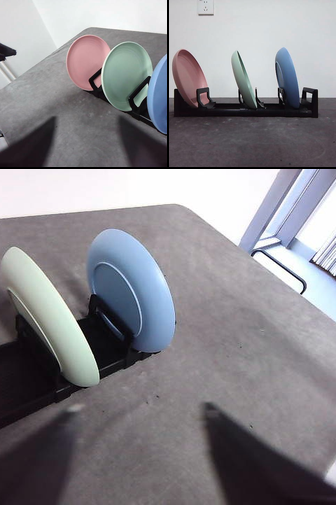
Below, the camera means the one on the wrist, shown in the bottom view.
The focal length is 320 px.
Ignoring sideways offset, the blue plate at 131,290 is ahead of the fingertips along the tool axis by 30.2 centimetres.
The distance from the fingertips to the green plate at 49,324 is 22.7 centimetres.
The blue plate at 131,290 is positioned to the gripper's left.
